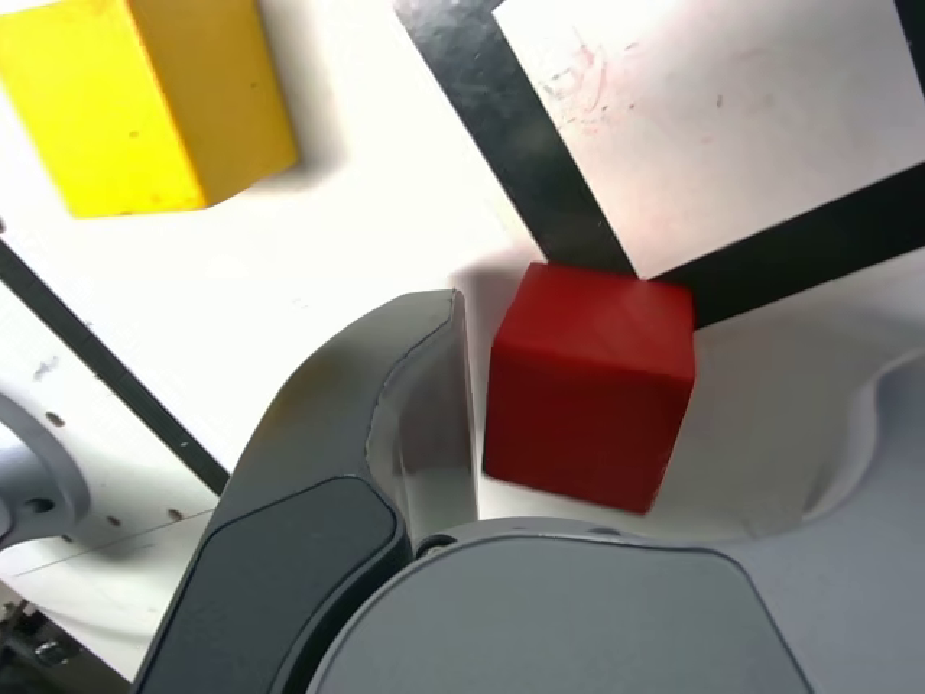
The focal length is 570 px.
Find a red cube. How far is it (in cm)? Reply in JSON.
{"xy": [588, 382], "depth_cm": 10.7}
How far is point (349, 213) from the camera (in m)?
0.15
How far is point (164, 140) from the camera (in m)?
0.11
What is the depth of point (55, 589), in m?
0.37
